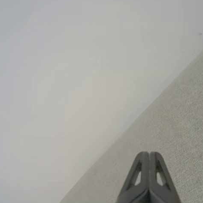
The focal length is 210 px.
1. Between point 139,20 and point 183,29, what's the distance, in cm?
I'd say 12.2 cm.
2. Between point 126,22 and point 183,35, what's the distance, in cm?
I'd say 16.0 cm.
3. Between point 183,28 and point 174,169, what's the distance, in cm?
I'd say 46.6 cm.
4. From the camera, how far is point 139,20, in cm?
Roughly 60.5 cm from the viewpoint.
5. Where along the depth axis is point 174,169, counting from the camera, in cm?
About 25.4 cm.
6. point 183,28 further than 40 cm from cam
Yes
